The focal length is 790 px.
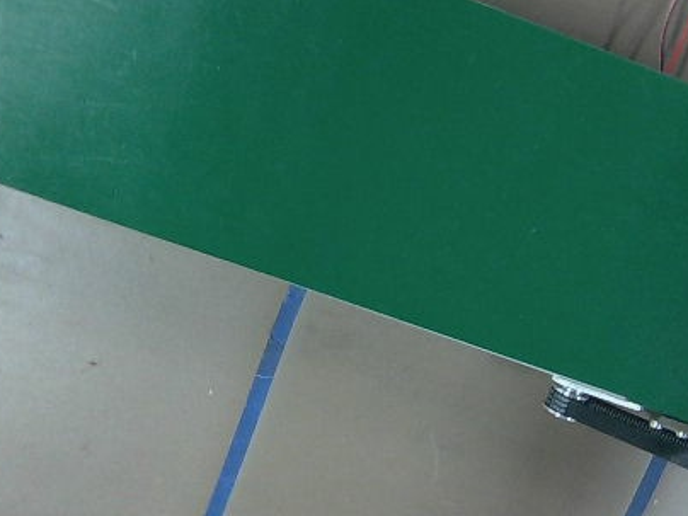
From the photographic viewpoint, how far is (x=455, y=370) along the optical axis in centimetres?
45.4

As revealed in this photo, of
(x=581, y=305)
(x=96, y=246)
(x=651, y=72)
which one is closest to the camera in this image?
(x=651, y=72)

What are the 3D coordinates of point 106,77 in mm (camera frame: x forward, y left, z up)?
(359, 105, 80)

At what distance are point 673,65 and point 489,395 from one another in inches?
8.26

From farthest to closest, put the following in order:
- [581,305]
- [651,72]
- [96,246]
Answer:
1. [96,246]
2. [581,305]
3. [651,72]

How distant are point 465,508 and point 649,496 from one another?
11.2 centimetres

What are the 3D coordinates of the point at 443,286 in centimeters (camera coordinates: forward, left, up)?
(37.3, -4.7, -1.4)

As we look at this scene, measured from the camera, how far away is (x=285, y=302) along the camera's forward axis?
0.448m

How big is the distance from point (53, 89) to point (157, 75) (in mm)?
46

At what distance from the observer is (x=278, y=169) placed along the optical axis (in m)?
0.364

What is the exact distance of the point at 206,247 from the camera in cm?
37.1

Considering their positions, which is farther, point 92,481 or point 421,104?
point 92,481

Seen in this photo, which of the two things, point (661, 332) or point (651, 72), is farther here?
point (661, 332)

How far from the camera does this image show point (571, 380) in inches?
14.97

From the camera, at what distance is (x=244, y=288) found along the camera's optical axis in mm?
447

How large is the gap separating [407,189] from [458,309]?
0.062 meters

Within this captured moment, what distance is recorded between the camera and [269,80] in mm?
357

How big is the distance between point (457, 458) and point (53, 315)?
0.245 meters

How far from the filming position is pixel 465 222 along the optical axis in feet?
1.204

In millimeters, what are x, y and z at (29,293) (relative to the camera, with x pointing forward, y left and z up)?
(450, 174, -20)

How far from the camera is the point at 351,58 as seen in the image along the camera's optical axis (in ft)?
1.162

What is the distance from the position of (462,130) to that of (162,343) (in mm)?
212

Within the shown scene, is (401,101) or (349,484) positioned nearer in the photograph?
(401,101)
